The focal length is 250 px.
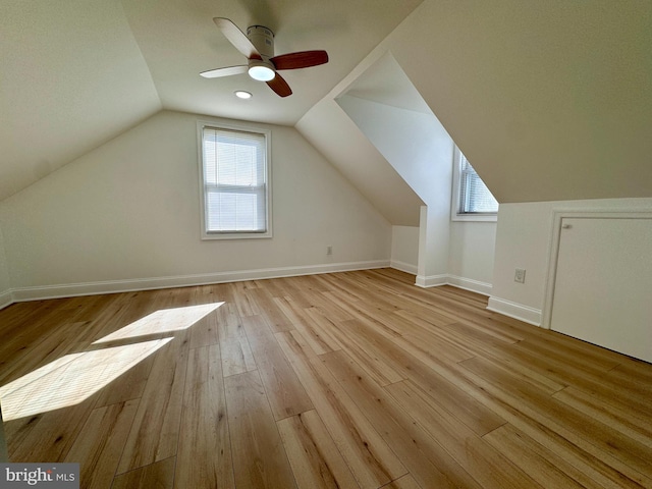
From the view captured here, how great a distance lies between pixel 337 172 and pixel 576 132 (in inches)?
113

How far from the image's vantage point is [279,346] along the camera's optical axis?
1776 mm

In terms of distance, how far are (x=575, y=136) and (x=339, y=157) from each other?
254cm

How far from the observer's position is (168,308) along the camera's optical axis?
97.4 inches

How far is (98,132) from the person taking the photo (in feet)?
8.14

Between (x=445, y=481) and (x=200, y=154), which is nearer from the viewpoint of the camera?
(x=445, y=481)

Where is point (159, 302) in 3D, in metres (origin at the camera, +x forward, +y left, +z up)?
(2.65, 1.79, -0.62)

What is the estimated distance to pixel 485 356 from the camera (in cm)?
166

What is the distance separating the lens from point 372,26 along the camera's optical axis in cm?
171

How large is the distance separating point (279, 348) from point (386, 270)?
113 inches

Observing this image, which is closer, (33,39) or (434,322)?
(33,39)

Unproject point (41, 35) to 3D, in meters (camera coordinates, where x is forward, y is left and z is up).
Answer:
(1.34, 1.56, 1.15)

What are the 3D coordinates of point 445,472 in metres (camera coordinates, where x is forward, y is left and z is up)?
(0.91, -0.44, -0.84)

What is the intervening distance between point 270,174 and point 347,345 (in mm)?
2649

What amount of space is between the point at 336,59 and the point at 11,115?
7.65 ft

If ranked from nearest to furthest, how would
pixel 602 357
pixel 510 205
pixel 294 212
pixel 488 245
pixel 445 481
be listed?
pixel 445 481
pixel 602 357
pixel 510 205
pixel 488 245
pixel 294 212

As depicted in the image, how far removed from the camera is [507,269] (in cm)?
236

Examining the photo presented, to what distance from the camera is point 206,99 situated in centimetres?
272

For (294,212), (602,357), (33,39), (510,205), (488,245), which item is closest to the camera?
(33,39)

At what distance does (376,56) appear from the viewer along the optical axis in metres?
1.99

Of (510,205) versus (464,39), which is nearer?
(464,39)

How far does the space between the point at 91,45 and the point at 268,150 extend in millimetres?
2038

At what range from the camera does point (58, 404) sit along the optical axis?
121 cm
